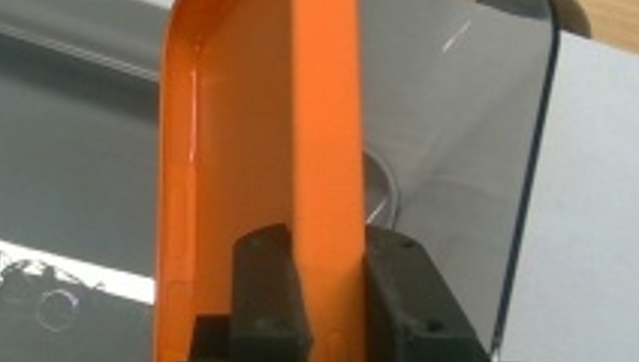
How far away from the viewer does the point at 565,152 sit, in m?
0.242 m
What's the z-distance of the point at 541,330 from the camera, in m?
0.215 m
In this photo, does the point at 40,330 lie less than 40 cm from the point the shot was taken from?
Yes
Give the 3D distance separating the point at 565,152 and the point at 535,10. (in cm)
11.6 cm
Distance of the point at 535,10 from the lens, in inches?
5.4 in
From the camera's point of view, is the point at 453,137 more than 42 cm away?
No
